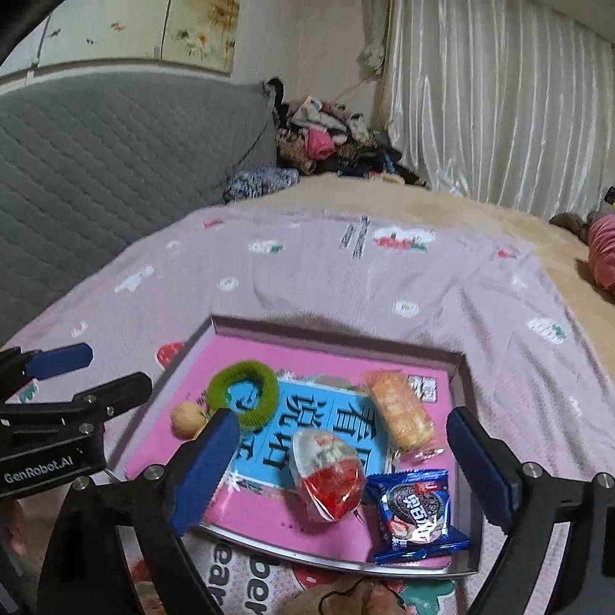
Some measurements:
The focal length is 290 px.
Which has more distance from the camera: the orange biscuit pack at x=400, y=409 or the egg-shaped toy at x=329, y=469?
The orange biscuit pack, it's more distant.
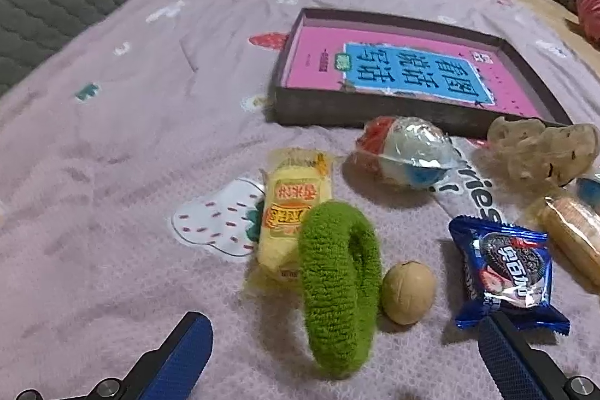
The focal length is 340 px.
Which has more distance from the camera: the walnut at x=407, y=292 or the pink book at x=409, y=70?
The pink book, it's more distant.
